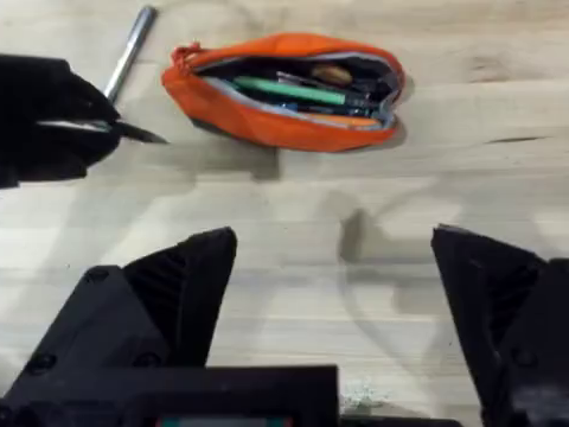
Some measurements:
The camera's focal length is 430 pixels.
Input: If you stretched a string from the green accent seen at <327, 96> straight to the bag seen at <295, 90>, how long would it be?
Output: 3 cm
Input: Does the width of the bag seen at <295, 90> exceed 7 cm? Yes or no?
Output: yes
Input: What would a ruler say the bag seen at <295, 90> is, lengthwise?
Output: 21 cm
